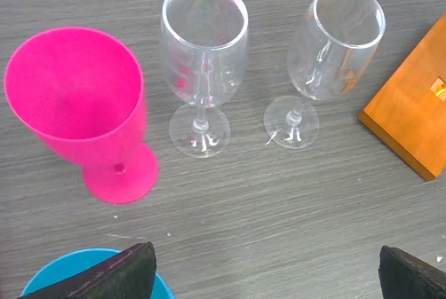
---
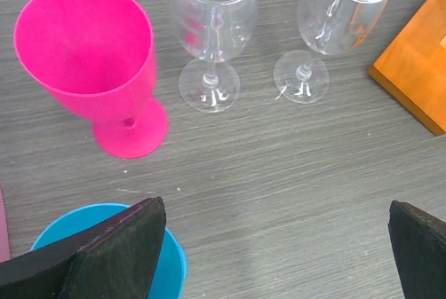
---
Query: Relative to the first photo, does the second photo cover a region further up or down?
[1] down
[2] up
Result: 1
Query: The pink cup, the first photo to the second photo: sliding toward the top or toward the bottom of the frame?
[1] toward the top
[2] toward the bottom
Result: 1
